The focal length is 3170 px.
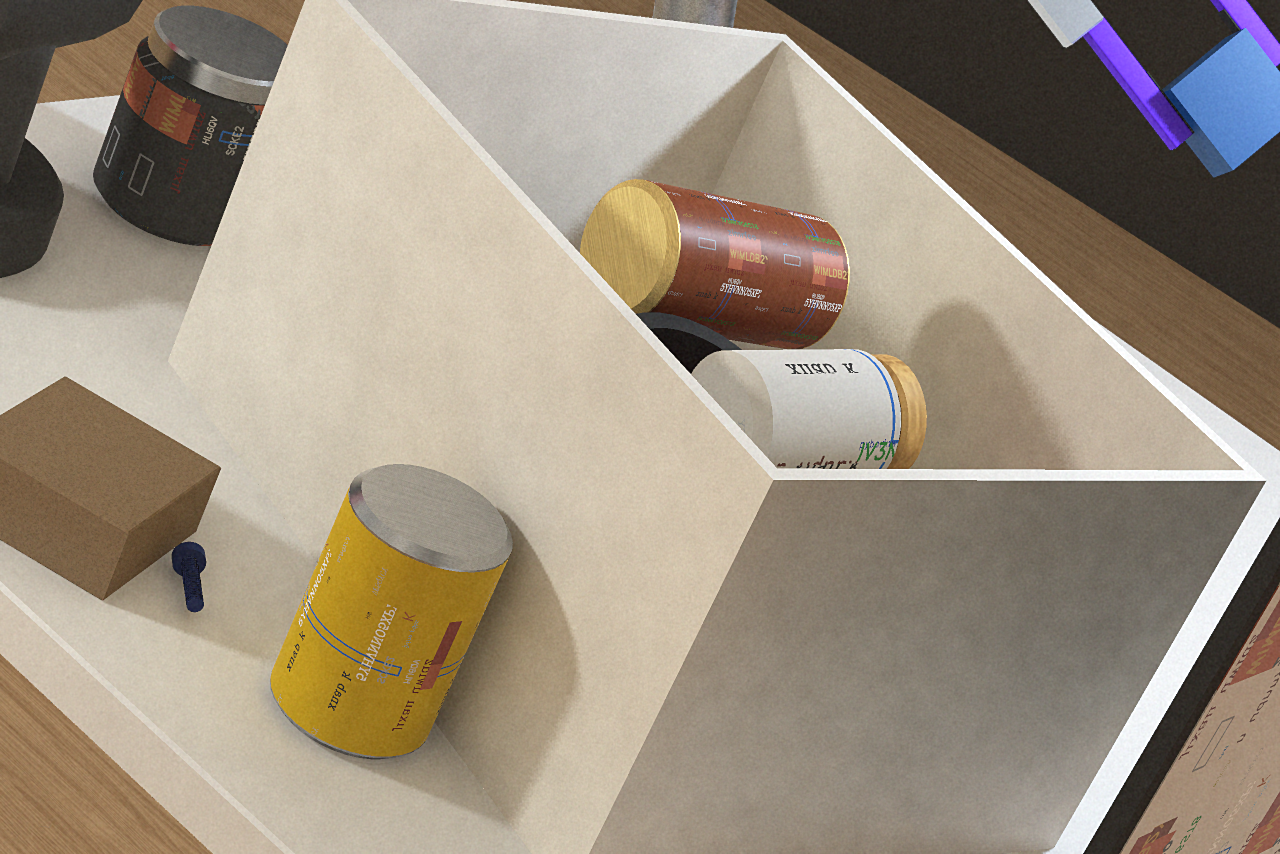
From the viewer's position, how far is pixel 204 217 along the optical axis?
1689 mm

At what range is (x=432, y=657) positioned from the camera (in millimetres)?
1341

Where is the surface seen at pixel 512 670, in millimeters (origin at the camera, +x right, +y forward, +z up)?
(-55, 1367, -105)

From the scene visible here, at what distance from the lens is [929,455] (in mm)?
1586

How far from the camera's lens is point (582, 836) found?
1.328 meters

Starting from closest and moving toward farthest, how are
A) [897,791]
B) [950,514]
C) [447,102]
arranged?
[950,514], [897,791], [447,102]

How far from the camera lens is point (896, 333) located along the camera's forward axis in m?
1.605

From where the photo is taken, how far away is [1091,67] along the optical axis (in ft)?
14.945

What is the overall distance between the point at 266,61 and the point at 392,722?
1.540 feet

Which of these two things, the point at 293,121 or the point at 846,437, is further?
the point at 293,121

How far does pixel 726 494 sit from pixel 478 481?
0.540 feet

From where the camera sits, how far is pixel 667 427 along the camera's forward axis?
50.75 inches

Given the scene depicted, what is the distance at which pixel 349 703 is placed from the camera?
1.346 meters

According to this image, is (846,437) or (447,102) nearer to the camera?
(846,437)

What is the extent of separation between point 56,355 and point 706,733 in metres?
0.422

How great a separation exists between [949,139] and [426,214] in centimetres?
325.5

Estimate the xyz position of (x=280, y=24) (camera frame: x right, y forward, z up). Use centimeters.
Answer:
(-45.4, 400.1, 50.8)
